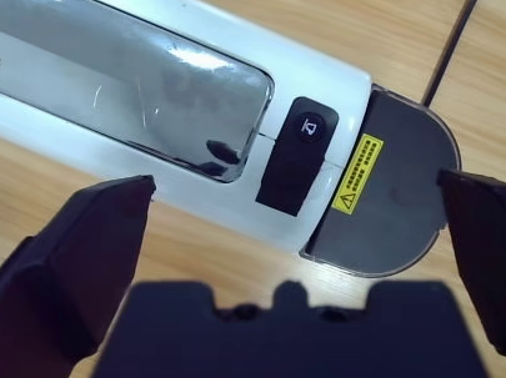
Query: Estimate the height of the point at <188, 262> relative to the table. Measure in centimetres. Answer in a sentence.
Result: Its height is 0.0 centimeters.
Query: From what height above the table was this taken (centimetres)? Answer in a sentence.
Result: The camera is at 37.4 centimeters.
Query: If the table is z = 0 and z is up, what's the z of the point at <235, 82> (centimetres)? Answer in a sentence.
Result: It's 22.0 centimeters up.
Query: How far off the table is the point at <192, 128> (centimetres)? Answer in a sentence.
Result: It's 22.1 centimeters up.
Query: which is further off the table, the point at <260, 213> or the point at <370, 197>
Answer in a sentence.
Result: The point at <260, 213> is higher.
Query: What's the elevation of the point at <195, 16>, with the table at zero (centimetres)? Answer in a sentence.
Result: It's 21.0 centimeters up.
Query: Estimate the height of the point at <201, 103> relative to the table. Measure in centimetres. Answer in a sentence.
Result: Its height is 22.1 centimeters.
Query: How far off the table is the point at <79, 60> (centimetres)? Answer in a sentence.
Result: Its height is 22.1 centimeters.
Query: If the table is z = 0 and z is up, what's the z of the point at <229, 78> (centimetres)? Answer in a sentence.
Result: It's 22.0 centimeters up.
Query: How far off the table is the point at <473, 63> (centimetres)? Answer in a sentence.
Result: It's 0.0 centimeters up.
